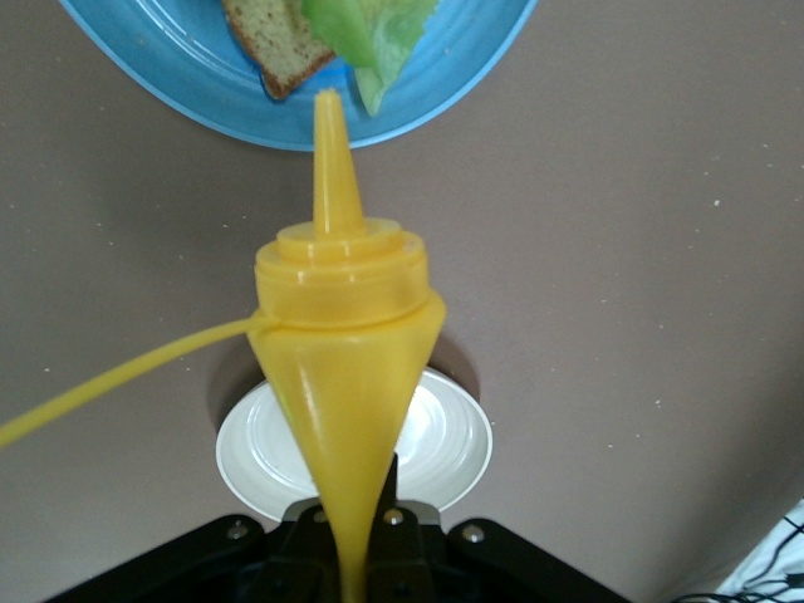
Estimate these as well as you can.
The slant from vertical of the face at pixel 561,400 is 90 degrees.
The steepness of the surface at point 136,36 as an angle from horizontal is 49 degrees.
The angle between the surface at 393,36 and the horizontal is 8 degrees.
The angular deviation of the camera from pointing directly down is 34 degrees.
